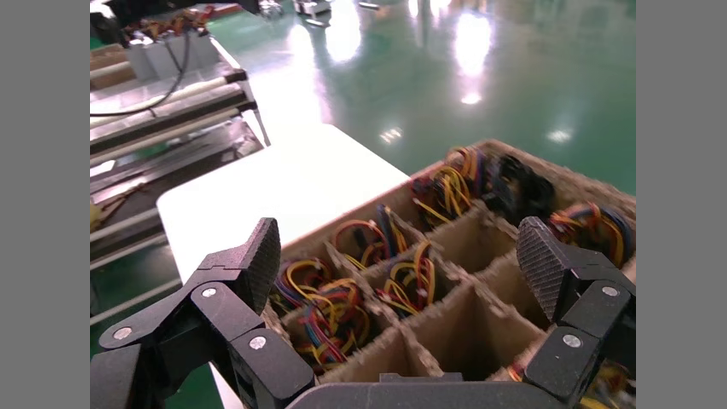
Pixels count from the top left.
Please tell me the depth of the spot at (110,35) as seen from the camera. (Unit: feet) 0.9 feet
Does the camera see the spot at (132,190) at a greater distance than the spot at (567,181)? yes
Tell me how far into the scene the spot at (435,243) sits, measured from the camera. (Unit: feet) 1.4 feet
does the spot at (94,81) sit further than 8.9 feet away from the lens no
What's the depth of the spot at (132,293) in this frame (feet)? 6.1 feet
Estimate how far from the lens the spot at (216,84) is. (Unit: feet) 4.5 feet
